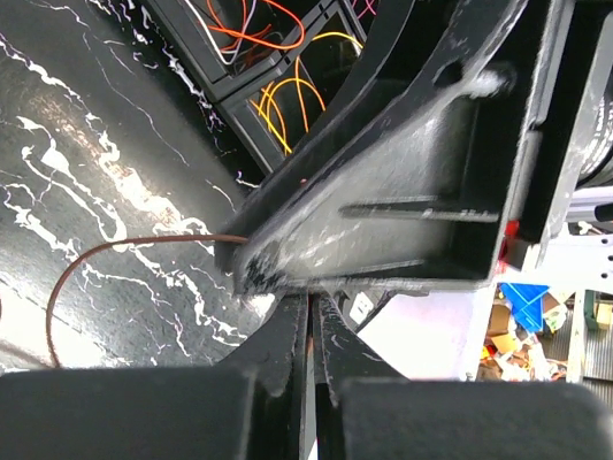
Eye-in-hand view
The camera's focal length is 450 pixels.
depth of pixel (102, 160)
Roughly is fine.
0.36 metres
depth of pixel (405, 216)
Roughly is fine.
0.13 metres
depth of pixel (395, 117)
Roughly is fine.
0.12 metres
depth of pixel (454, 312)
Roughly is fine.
0.88 metres
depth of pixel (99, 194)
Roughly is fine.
0.36 metres
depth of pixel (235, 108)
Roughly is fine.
0.42 metres
